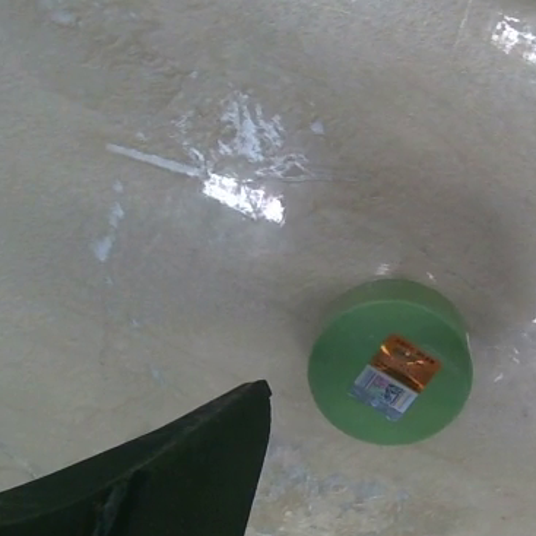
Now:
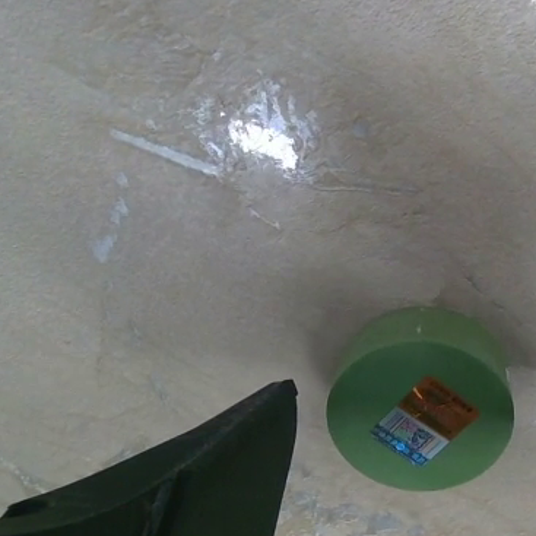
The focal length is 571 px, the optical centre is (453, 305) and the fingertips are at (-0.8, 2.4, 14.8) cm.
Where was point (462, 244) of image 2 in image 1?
[414, 220]
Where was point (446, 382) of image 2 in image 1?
[409, 338]
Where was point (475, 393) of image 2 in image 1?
[435, 346]
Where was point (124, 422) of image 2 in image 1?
[127, 411]
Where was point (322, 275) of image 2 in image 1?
[295, 257]
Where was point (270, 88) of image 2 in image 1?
[240, 98]
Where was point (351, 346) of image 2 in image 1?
[324, 317]
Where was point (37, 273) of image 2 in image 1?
[45, 277]
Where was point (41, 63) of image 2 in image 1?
[46, 92]
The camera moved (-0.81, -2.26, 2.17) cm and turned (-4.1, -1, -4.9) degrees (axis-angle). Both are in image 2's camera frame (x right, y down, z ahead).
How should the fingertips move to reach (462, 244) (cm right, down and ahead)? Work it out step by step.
In image 1: (414, 220)
Lens distortion: small
Corrected for the turn = (414, 220) rotated by (4.1, 1, 4.9) degrees = (433, 175)
Shift in y = 175 - 244 = -69 px
Pixels from centre = 175 - 305 = -130 px
Depth = (focal length * move down - pixels from centre * move ahead) / shift = (571 * (-2.26) - (-130) * 2.17) / (-69) = (-1290.46 - (-282.1)) / (-69) = -1008.36 / (-69) = 14.6 cm
Right of the camera = (x - centre x) * depth / focal length = (462 - 453) * 14.6 / 571 = 0.2 cm
Down from the camera = (y - centre y) * depth / focal length = (244 - 305) * 14.6 / 571 = -1.6 cm
Offset = (right, down, depth) - fingertips = (0.2, -1.6, 14.6) - (-0.8, 2.4, 14.8) = (1.0, -4.0, -0.2) cm
Between the fingers? no
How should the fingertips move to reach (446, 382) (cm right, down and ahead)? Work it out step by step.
In image 1: (409, 338)
Lens distortion: small
Corrected for the turn = (409, 338) rotated by (4.1, 1, 4.9) degrees = (418, 294)
Shift in y = 294 - 382 = -88 px
Pixels from centre = 294 - 305 = -11 px
Depth = (focal length * move down - pixels from centre * move ahead) / shift = (571 * (-2.26) - (-11) * 2.17) / (-88) = (-1290.46 - (-23.87)) / (-88) = -1266.59 / (-88) = 14.4 cm
Right of the camera = (x - centre x) * depth / focal length = (446 - 453) * 14.4 / 571 = -0.2 cm
Down from the camera = (y - centre y) * depth / focal length = (382 - 305) * 14.4 / 571 = 1.9 cm
Offset = (right, down, depth) - fingertips = (-0.2, 1.9, 14.4) - (-0.8, 2.4, 14.8) = (0.6, -0.5, -0.4) cm
Between the fingers? yes
